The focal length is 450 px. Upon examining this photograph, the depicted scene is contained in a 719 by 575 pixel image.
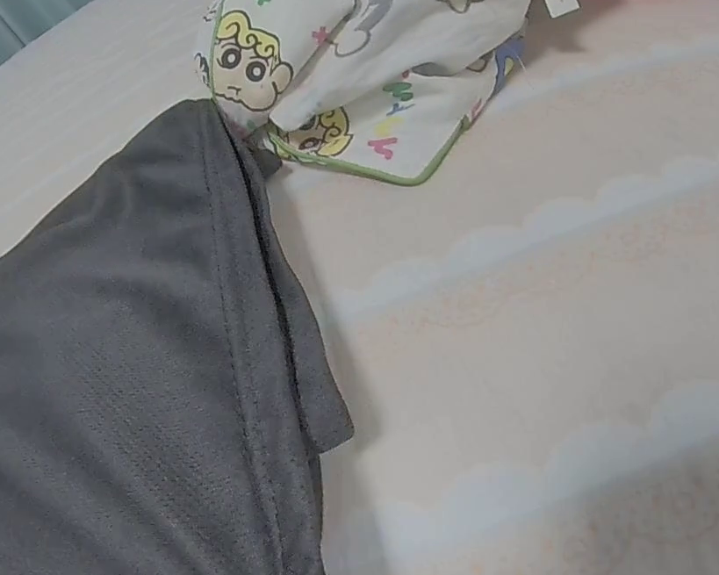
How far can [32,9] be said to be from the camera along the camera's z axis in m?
1.15

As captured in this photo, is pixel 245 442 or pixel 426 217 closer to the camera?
pixel 245 442

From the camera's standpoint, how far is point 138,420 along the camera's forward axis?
0.12m

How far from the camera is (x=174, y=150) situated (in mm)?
194

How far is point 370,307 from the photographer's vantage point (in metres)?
0.15

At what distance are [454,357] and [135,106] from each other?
0.32 metres

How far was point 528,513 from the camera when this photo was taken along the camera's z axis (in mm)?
99

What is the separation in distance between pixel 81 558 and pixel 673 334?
183 mm

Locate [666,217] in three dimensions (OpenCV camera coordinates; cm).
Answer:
(10.3, -2.7, 14.5)

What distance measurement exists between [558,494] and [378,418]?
51 mm

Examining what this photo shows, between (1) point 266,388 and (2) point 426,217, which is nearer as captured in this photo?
(1) point 266,388

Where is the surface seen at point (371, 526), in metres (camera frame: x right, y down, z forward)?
(0.005, 0.059, 0.105)

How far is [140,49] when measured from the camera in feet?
1.42

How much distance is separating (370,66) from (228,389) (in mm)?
135

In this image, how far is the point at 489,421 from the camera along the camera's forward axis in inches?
4.56

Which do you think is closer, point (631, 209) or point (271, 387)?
point (271, 387)

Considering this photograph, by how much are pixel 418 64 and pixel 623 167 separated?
0.280ft

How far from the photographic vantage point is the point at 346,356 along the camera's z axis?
0.459 ft

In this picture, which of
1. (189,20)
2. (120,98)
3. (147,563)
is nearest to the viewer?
(147,563)

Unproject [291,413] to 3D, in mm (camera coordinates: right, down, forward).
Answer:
(-17, 32, 113)

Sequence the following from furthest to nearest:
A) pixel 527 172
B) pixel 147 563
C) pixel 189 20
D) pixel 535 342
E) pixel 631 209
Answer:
pixel 189 20 → pixel 527 172 → pixel 631 209 → pixel 535 342 → pixel 147 563

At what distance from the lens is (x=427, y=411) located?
0.400 feet

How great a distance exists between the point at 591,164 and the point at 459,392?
10.5 cm
